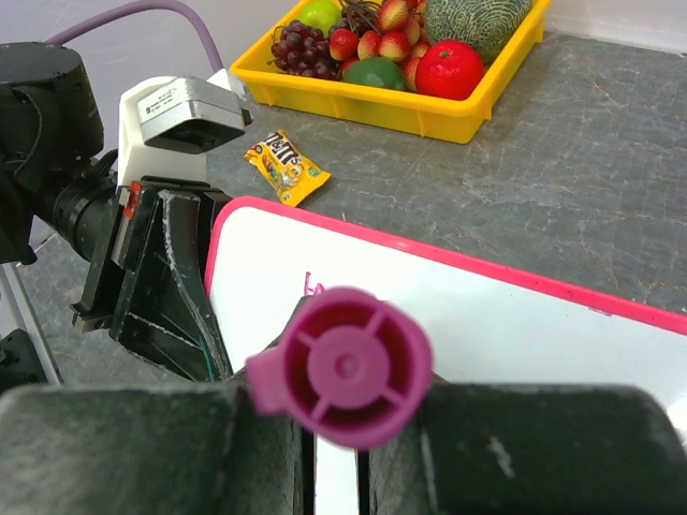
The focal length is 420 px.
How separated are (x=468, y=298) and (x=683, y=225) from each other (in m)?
0.290

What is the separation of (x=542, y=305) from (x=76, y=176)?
26.6cm

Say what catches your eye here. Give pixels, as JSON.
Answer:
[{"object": "magenta marker", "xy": [344, 365]}]

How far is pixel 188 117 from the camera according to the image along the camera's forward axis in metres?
0.199

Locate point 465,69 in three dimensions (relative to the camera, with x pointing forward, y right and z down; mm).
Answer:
(445, 132, -202)

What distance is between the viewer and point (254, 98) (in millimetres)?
630

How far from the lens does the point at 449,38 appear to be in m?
0.475

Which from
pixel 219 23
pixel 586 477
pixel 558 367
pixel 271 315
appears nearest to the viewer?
pixel 586 477

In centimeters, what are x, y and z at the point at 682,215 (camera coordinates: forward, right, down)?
(34.9, 28.7, -3.6)

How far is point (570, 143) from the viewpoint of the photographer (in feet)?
1.395

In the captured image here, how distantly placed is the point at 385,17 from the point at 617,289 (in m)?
0.393

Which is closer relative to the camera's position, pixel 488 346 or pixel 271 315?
pixel 488 346

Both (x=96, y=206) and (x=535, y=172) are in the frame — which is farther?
(x=535, y=172)

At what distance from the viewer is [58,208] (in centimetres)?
25.5

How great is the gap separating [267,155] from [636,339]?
0.452 metres

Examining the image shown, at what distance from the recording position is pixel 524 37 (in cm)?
45.0

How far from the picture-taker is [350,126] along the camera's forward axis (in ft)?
1.782

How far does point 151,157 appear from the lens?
22.2cm
